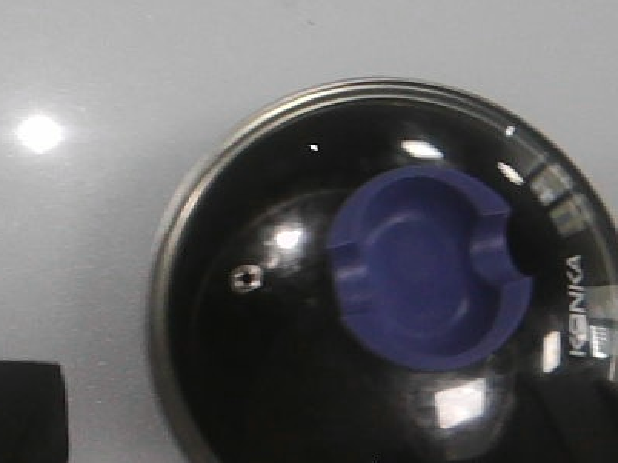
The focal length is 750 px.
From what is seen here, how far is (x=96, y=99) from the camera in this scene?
0.376 metres

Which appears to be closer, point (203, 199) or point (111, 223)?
point (203, 199)

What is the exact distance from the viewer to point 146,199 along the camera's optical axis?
0.362m

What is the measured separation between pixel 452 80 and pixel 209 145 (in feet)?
0.432

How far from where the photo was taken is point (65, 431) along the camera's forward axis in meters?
0.107

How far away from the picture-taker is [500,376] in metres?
0.247

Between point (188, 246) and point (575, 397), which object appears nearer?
point (575, 397)

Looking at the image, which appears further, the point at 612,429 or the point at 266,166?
the point at 266,166

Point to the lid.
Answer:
[268, 373]

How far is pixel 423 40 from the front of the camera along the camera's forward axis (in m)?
0.404

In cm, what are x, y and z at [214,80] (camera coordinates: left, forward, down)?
(4.8, 38.5, -7.7)

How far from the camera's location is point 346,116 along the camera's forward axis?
28.0cm

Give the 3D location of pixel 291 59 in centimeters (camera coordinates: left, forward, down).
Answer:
(0.9, 39.3, -8.9)

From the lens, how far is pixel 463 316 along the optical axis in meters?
0.215

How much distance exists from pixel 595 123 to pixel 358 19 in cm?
13.5

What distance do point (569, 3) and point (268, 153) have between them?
23.3cm

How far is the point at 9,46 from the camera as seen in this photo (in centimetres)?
38.1
